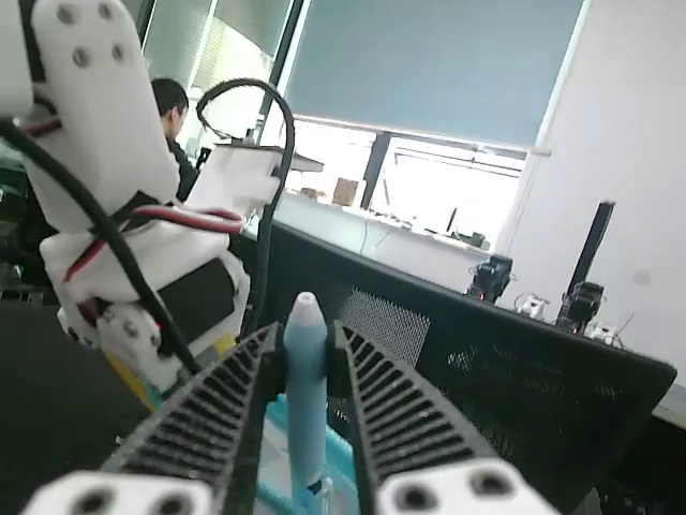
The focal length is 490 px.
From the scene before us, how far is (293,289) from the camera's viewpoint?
568mm

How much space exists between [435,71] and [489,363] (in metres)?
2.164

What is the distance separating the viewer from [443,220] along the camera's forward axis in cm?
232.2

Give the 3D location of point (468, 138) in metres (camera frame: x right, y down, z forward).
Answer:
(0.606, -0.515, 2.233)

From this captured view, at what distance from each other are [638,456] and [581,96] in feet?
4.823

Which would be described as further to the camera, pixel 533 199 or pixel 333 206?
pixel 333 206

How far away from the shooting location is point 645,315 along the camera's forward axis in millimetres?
1704

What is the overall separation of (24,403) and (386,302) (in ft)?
1.110

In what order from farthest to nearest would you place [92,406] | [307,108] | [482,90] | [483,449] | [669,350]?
[307,108] → [482,90] → [669,350] → [92,406] → [483,449]

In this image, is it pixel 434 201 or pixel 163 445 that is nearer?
pixel 163 445

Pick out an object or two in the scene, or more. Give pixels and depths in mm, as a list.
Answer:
- pale-blue pen [303,376]: 123 mm

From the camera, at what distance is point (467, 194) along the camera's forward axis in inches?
88.84

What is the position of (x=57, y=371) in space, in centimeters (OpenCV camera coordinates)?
(-26.3, 11.4, 46.0)

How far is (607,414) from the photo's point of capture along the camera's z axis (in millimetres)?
441

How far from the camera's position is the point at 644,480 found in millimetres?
1003

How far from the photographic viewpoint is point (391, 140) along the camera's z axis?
253.5 cm

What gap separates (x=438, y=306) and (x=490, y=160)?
1878 mm

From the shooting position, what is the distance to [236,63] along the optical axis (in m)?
2.966
